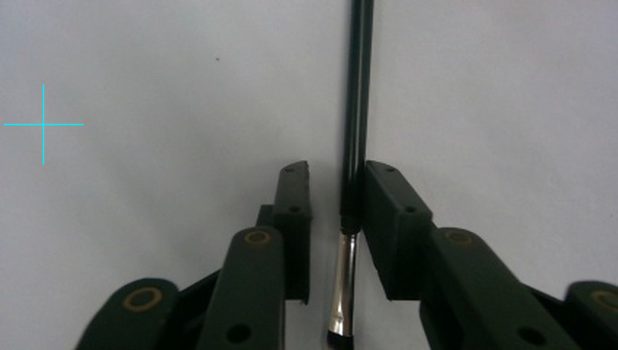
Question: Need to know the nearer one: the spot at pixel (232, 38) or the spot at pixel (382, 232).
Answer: spot at pixel (382, 232)

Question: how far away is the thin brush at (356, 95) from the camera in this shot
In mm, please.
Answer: 106

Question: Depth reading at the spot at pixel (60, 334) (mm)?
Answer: 114

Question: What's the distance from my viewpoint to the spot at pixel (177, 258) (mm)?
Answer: 113

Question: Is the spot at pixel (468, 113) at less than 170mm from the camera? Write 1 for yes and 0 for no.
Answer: 1

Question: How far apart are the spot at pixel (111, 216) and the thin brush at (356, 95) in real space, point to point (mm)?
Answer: 96

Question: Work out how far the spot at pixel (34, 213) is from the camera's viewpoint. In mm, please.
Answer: 112

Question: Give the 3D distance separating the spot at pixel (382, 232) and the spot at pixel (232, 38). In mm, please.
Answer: 81

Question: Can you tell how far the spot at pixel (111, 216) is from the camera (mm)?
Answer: 112

